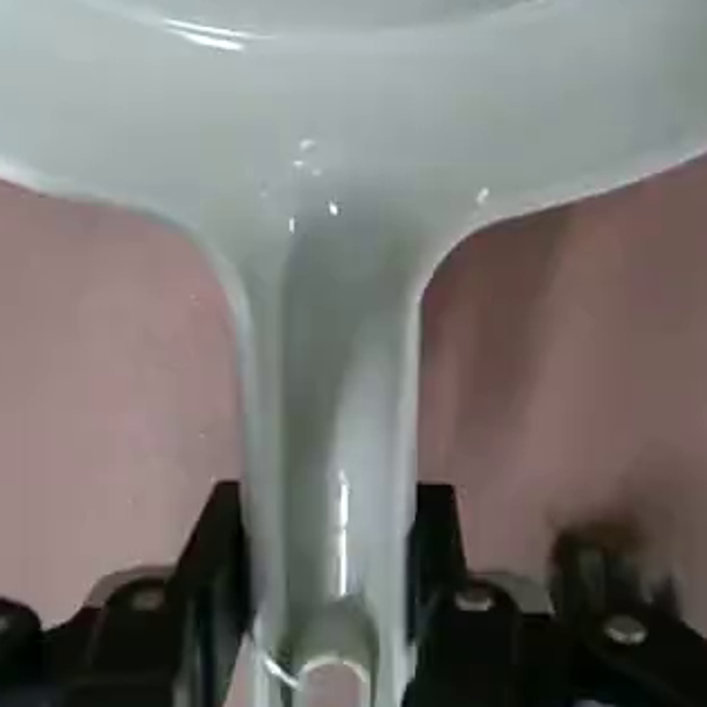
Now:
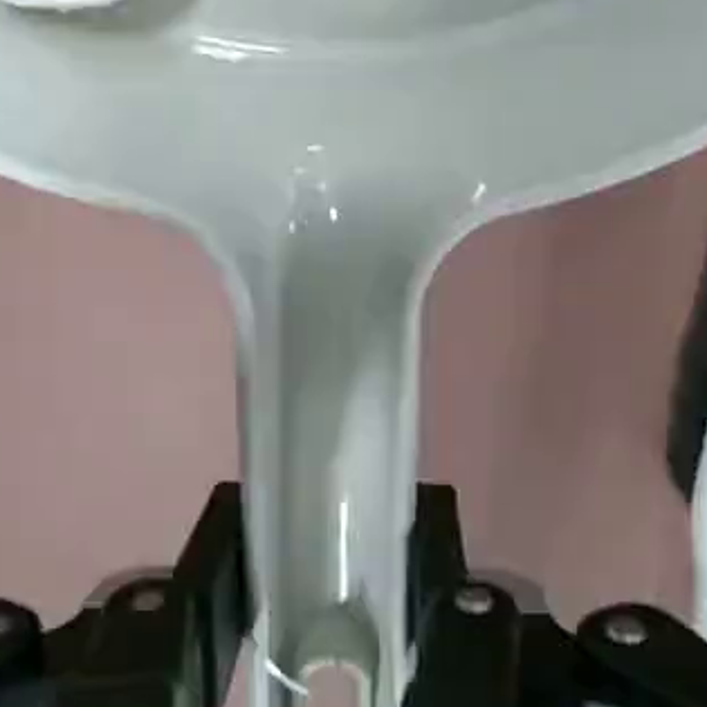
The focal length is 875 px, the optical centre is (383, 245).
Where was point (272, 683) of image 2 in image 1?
moved
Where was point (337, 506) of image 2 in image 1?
moved
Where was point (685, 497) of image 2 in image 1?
out of view
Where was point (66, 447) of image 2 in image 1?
out of view
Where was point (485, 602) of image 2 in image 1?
on the gripper
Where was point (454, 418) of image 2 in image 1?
out of view
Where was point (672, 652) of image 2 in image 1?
on the gripper
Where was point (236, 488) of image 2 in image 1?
on the gripper
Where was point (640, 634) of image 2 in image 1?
on the gripper
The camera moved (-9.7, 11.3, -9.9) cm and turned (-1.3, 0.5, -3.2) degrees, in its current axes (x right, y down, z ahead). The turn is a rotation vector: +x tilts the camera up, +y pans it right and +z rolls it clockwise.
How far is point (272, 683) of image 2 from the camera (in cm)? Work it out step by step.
In image 1: it moved, so can't triangulate
Depth by eye ≈ 13.7 cm
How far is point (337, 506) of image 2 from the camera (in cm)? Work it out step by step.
In image 1: it moved, so can't triangulate
Depth by eye ≈ 14.1 cm
